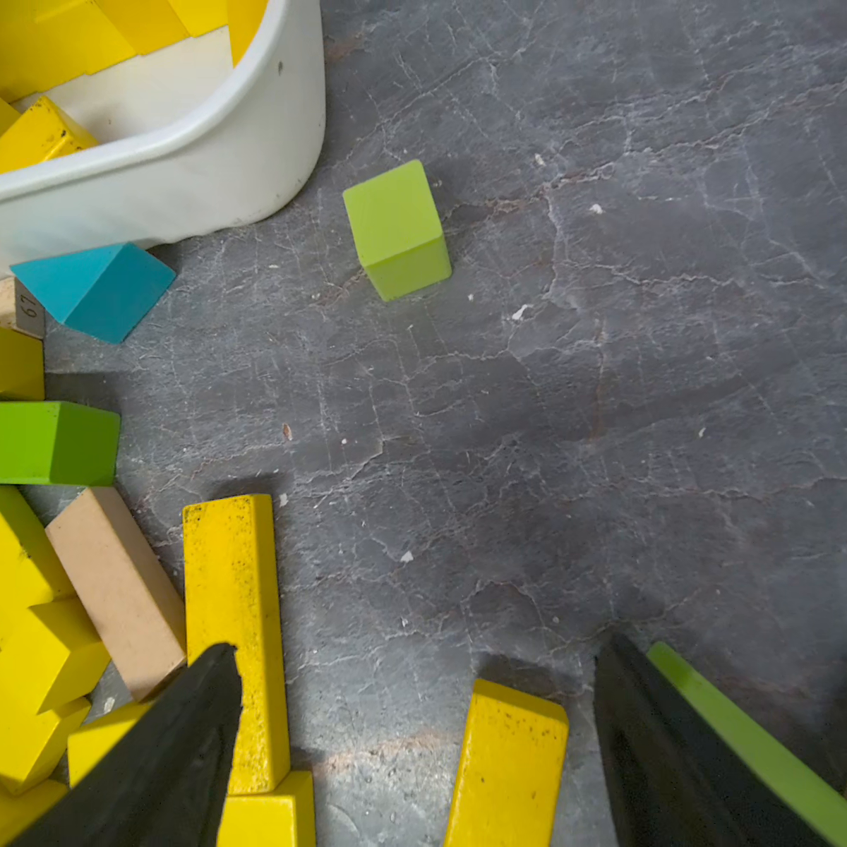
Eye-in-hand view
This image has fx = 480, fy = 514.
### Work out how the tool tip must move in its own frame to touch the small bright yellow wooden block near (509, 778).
right 2.9 cm, then down 7.0 cm, then forward 2.0 cm

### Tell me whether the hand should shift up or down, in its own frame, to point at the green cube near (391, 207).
up

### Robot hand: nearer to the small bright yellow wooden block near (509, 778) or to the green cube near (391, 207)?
small bright yellow wooden block

